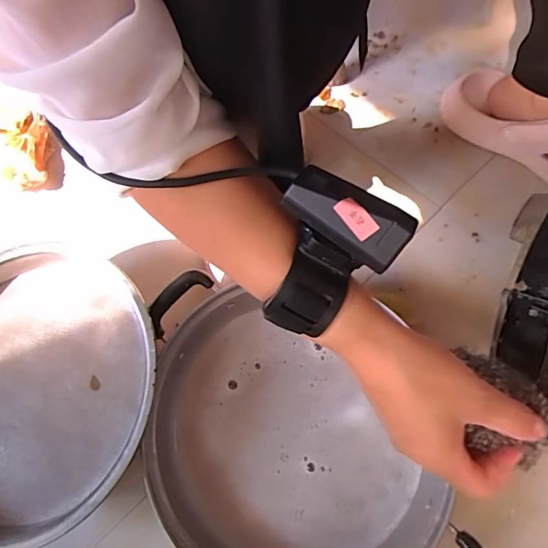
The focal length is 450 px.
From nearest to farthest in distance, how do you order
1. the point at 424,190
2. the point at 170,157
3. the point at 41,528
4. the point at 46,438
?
the point at 170,157
the point at 41,528
the point at 46,438
the point at 424,190

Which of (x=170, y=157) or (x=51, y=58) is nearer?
(x=51, y=58)

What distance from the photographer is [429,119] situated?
0.592 meters

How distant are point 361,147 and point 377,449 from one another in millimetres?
351

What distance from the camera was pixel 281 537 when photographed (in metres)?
0.433

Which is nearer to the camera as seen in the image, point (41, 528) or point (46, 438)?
point (41, 528)

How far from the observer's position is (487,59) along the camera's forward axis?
61.5cm

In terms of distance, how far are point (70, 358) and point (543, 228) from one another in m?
0.447

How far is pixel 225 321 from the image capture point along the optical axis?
1.608ft

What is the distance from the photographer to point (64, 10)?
16.8 centimetres

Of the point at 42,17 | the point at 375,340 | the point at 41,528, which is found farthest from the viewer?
the point at 41,528

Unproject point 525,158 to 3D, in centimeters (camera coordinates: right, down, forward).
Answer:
(28.7, -13.5, 53.6)

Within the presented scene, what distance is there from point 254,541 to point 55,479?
0.196 m

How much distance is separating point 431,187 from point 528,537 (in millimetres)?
361

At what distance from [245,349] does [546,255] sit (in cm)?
28.7

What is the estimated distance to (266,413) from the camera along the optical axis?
47.3 cm

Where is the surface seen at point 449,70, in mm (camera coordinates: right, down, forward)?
(236, -276, 609)

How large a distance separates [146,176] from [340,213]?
0.360 ft

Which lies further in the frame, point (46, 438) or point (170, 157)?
point (46, 438)

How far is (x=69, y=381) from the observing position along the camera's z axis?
0.462 metres

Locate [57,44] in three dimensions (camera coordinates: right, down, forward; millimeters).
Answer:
(-94, -100, 180)

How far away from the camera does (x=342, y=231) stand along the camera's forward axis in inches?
9.74

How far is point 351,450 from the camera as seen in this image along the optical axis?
45.3 cm
